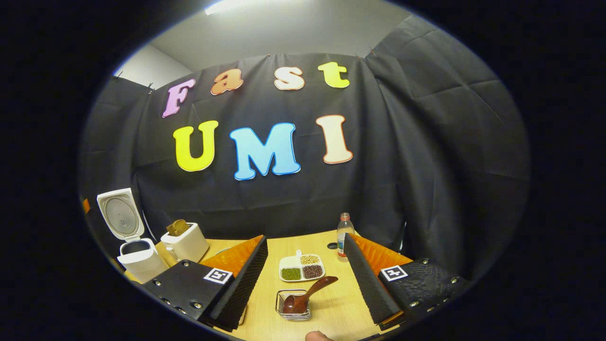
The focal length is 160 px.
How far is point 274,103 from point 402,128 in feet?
2.32

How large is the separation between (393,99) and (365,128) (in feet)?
0.94

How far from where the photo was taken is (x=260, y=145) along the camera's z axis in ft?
2.40

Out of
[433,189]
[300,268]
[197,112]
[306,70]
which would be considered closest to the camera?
[300,268]

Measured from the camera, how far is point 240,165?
0.72m

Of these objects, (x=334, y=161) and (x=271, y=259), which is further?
(x=334, y=161)

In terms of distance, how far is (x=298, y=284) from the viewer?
1.151 ft

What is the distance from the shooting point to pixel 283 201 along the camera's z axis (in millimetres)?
741

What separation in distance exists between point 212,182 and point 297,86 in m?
0.78

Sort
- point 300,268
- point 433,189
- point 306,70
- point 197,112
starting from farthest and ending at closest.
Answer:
point 306,70, point 197,112, point 433,189, point 300,268

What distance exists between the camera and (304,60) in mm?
776

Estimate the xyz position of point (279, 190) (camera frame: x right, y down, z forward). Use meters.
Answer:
(-0.125, 0.097, 0.740)

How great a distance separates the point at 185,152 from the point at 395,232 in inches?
50.27

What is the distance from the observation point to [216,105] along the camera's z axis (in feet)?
2.31

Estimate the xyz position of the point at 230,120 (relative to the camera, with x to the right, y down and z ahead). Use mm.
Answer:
(-406, -329, 718)

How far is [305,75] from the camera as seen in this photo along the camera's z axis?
2.530ft

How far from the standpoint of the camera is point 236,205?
2.380ft

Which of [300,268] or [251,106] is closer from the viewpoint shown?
[300,268]

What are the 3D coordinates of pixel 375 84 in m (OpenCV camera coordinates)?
(0.474, -0.677, 0.769)

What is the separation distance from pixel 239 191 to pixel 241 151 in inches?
9.20

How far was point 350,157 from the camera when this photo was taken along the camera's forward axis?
0.77m

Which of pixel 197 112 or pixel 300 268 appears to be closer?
pixel 300 268

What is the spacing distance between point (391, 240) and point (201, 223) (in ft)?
3.61
